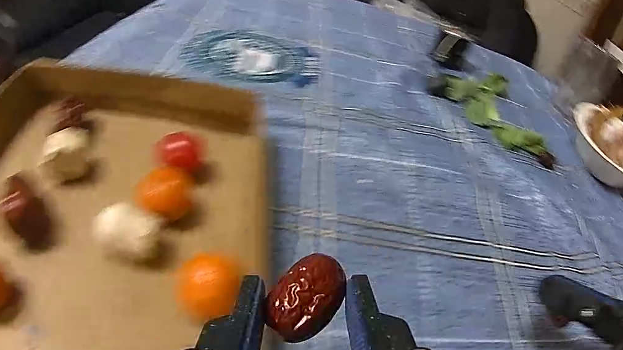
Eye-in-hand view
Operator: If you counted objects on each side of the photo's vertical midline, which side's count, right or left, would leave out the shallow cardboard tray @ (160, 80)?
1. left
2. right
Robot: 2
Operator: In the camera's view, which way would the dark red date need to slide to line up with the red fruit @ (179, 150): right or left?
1. right
2. left
Robot: 2
Operator: If the dark red date and the red fruit @ (179, 150) were slid sideways until both sat on one line of sight from the camera, which would be hidden behind the other, the red fruit @ (179, 150) or the dark red date?
1. the red fruit
2. the dark red date
Robot: 1
Operator: Turn this photo 90° to the right: does the red fruit @ (179, 150) end up above or below the dark red date?
1. above
2. below
Robot: 1
Operator: In a NumPy image array indexed as img[row, col] with row 0 at the top, is the row index of the dark red date larger than that of the red fruit @ (179, 150)?
1. no
2. yes
Robot: 2
Operator: With pixel rows counted downward from the top edge, which has the smaller row number, the red fruit @ (179, 150) or the dark red date?
1. the red fruit
2. the dark red date
Robot: 1
